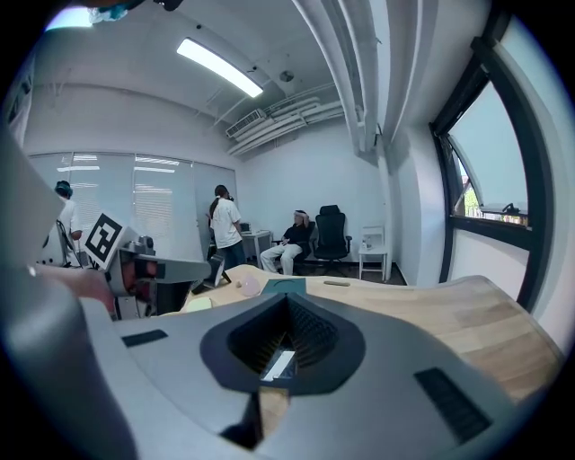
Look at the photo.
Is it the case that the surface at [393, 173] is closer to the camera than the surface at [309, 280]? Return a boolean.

false

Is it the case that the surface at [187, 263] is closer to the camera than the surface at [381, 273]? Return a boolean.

true

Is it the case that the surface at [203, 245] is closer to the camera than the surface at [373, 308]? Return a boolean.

false

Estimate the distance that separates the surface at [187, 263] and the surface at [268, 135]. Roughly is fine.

10 ft

